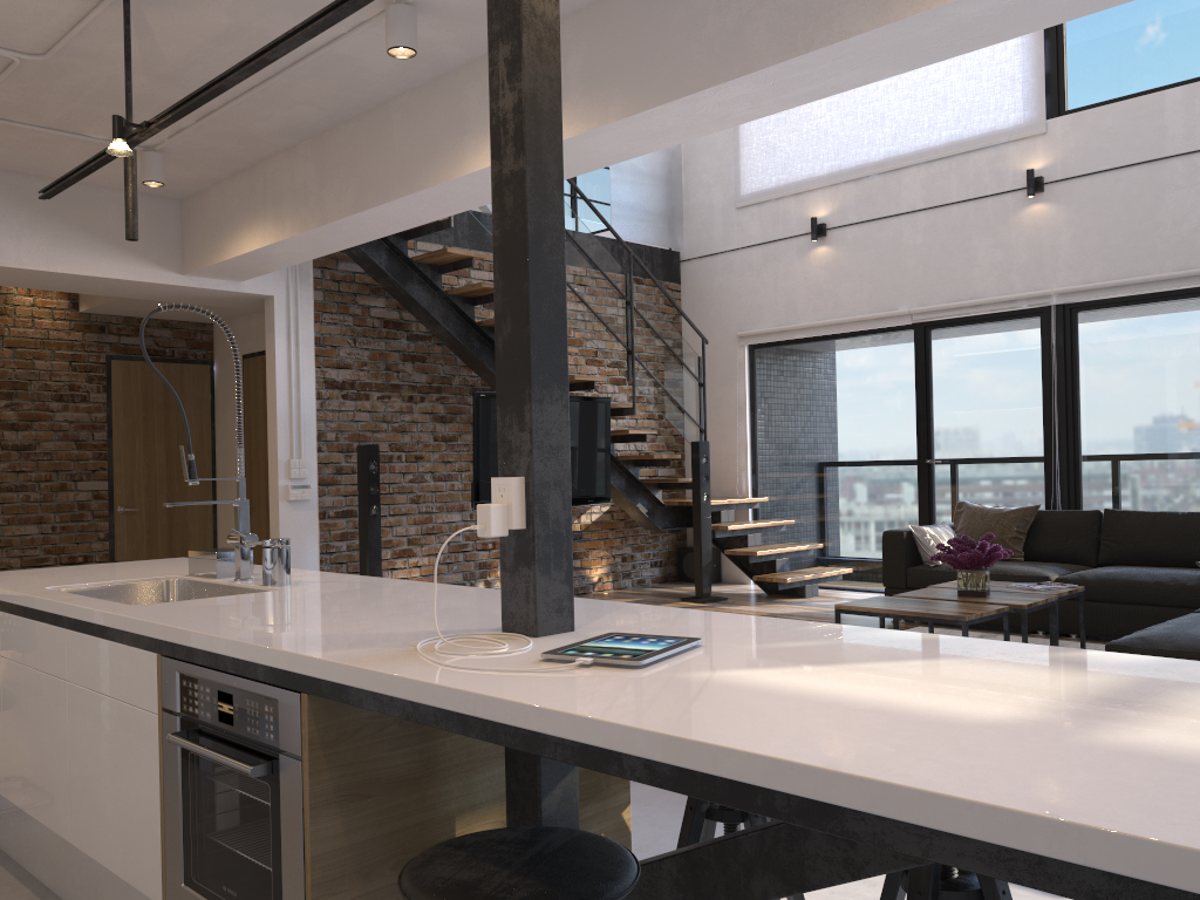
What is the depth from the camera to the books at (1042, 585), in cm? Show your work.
Edge pixels: (1010, 587), (1079, 585)
Real size across the line of sight ~ 35.4 cm
Apparent size = sqrt((1079 - 1010)**2 + (587 - 585)**2) = 69 px
Focal length ~ 1040 px
Depth = focal length * real size / apparent size = 1040 * 35.4 / 69 = 533.6 cm
